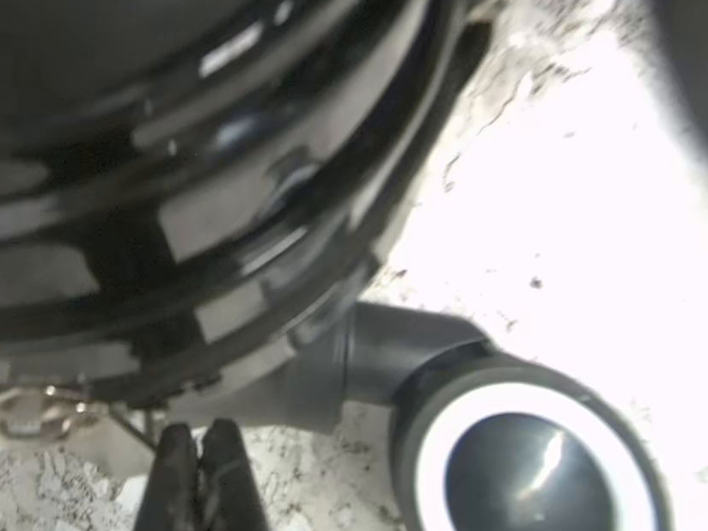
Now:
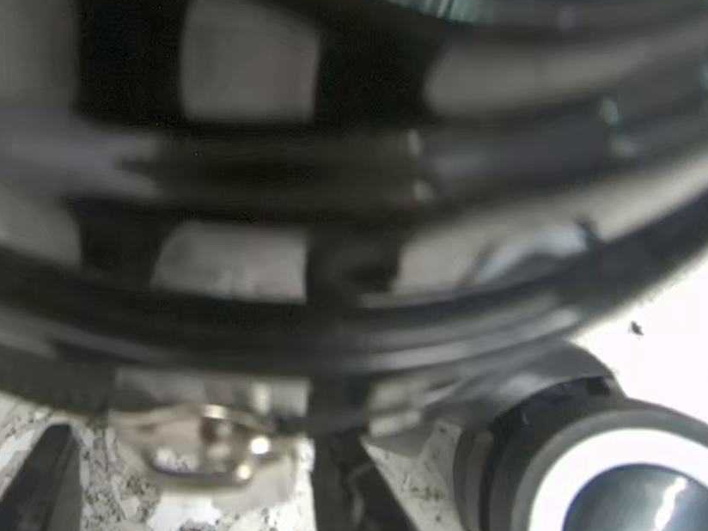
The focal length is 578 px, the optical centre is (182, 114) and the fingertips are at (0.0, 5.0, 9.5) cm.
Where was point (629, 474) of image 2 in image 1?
[494, 423]
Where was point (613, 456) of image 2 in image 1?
[480, 409]
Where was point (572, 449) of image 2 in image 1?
[446, 408]
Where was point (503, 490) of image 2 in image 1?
[398, 449]
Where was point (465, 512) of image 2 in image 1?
[385, 460]
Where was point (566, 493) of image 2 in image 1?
[445, 446]
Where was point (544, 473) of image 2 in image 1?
[425, 431]
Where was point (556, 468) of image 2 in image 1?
[434, 426]
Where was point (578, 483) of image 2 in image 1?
[454, 436]
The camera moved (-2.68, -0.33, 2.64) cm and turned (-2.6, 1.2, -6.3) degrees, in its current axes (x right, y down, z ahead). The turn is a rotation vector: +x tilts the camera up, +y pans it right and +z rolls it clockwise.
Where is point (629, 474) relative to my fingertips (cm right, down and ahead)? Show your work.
Same point in image 1: (494, 423)
Lens distortion: small
With the camera's turn undone = (494, 423) rotated by (2.6, -1.2, 6.3) degrees = (438, 417)
Disparity in x = 438 − 629 = -191 px
Pixels from centre = 438 − 182 = 256 px
Depth = (focal length × move right − pixels from centre × move ahead) / disparity = (578 × (-2.68) − 256 × 2.64) / (-191) = (-1549.04 − 675.84) / (-191) = -2224.88 / (-191) = 11.6 cm
Right of the camera ≈ 9.0 cm
Down from the camera ≈ 6.7 cm
From the fingertips = (right, down, depth) − fingertips = (9.0, 6.7, 11.6) − (0.0, 5.0, 9.5) = (9.0, 1.7, 2.1) cm
Between the fingers? no
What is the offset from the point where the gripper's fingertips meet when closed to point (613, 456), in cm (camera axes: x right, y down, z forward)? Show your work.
Same point in image 1: (480, 409)
Lens distortion: small
With the camera's turn undone = (480, 409) rotated by (2.6, -1.2, 6.3) degrees = (427, 403)
Disparity in x = 427 − 613 = -186 px
Pixels from centre = 427 − 182 = 245 px
Depth = (focal length × move right − pixels from centre × move ahead) / disparity = (578 × (-2.68) − 245 × 2.64) / (-186) = (-1549.04 − 646.8) / (-186) = -2195.84 / (-186) = 11.8 cm
Right of the camera ≈ 8.8 cm
Down from the camera ≈ 6.6 cm
From the fingertips = (right, down, depth) − fingertips = (8.8, 6.6, 11.8) − (0.0, 5.0, 9.5) = (8.8, 1.6, 2.3) cm
Between the fingers? no
